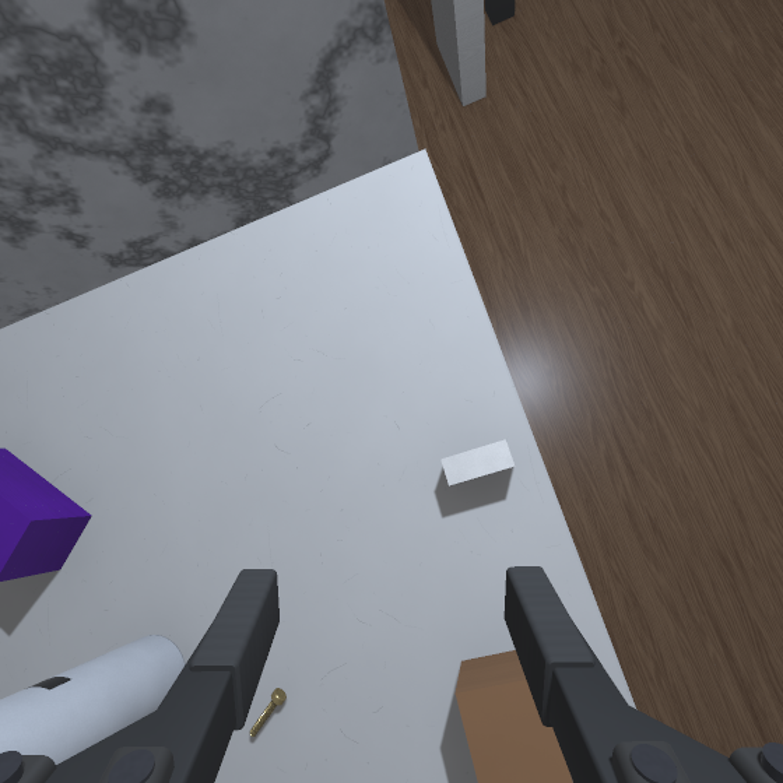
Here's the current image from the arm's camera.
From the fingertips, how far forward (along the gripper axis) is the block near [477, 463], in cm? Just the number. 18.3
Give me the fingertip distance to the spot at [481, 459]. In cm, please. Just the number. 19.5
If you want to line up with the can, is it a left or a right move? left
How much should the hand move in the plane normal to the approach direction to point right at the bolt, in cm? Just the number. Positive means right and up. (-7.3, -19.2)
